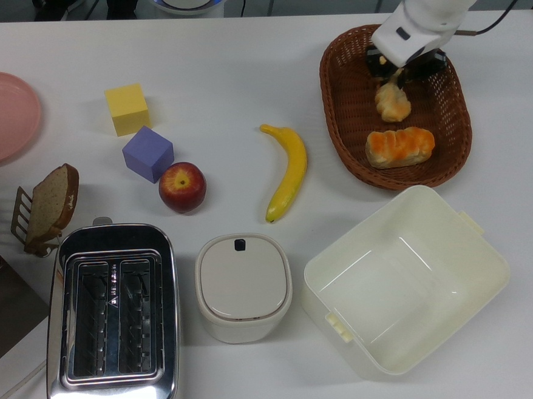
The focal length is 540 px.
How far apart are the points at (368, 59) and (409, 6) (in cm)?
14.5
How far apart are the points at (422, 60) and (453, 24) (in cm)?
9.6
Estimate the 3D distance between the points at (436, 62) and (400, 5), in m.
0.160
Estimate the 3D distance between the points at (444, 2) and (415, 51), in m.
0.082
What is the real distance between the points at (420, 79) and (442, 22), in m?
0.199
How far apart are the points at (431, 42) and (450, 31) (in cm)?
2.9
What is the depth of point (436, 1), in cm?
70.7
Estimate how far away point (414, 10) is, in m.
0.751
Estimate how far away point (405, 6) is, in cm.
76.8
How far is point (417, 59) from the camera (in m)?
0.841
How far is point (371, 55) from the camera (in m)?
0.898
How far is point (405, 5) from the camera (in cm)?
76.9
